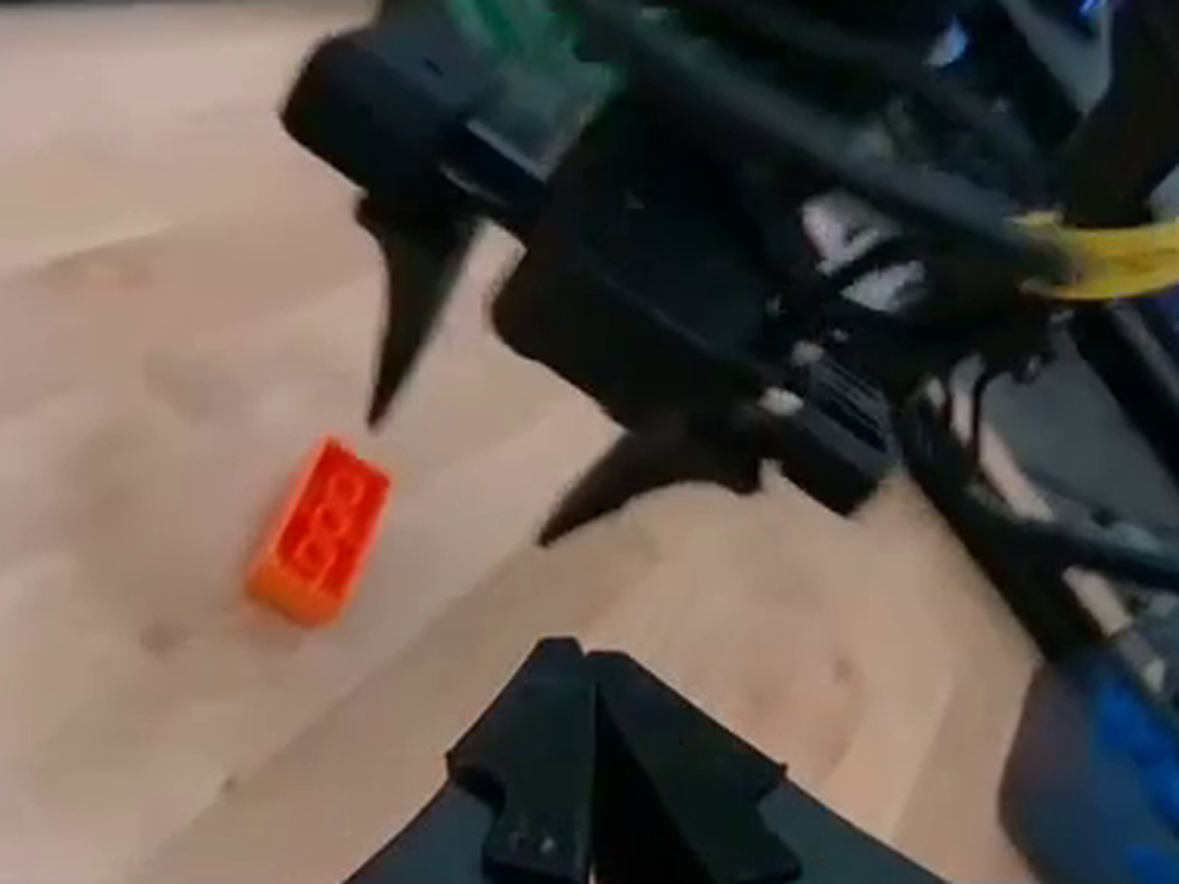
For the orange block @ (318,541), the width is 33mm.
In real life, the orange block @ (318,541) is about 64mm long.
